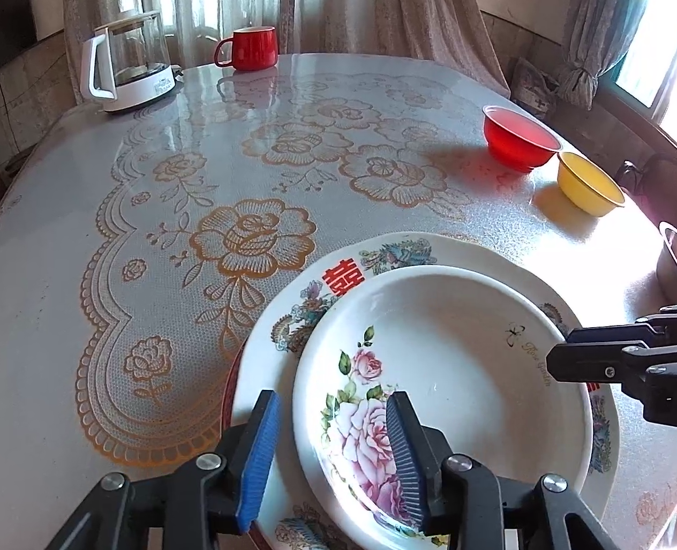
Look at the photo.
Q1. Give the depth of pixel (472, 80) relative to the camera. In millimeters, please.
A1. Its depth is about 676 mm.

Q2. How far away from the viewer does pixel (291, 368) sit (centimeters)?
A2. Its depth is about 13.7 cm.

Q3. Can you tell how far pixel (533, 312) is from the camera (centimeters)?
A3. Looks like 15.9 cm.

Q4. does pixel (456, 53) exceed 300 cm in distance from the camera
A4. Nope.

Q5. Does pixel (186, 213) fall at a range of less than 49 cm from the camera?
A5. Yep.

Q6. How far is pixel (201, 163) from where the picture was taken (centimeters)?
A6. Its depth is about 29.9 cm.

